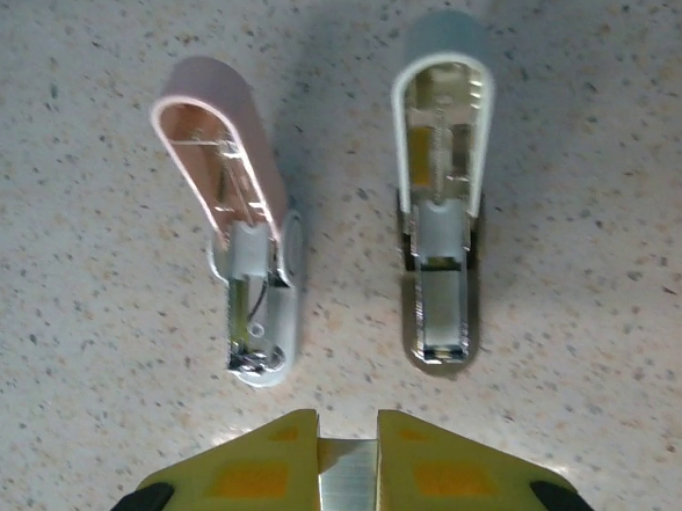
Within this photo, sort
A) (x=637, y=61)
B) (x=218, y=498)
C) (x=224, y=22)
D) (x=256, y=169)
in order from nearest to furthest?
(x=218, y=498), (x=256, y=169), (x=637, y=61), (x=224, y=22)

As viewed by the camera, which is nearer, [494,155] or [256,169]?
[256,169]

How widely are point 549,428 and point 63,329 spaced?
19.8cm

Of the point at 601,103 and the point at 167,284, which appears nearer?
the point at 601,103

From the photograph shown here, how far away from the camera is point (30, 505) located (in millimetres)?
198

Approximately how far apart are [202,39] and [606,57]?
5.71 inches

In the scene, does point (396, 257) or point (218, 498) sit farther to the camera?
point (396, 257)

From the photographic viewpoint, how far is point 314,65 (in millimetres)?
169

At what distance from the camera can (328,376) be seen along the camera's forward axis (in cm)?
17.2

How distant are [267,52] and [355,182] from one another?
0.196 feet

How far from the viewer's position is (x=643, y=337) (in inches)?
6.00

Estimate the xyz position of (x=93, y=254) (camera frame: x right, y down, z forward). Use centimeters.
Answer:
(-10.3, 0.0, 18.8)

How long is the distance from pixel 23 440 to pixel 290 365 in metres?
0.133

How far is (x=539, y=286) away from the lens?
15.8 cm

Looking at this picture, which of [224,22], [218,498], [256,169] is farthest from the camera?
[224,22]

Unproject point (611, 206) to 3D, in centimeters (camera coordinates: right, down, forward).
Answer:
(9.2, -1.7, 15.3)

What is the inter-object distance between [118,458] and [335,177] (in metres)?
0.149

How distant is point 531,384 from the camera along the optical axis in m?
0.159

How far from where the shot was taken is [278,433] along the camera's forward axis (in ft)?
0.258

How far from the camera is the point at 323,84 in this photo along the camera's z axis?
16.9 centimetres

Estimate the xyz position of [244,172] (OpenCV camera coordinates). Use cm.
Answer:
(-2.8, -2.4, 13.1)

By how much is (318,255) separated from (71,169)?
11.1 cm

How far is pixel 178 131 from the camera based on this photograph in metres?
0.115
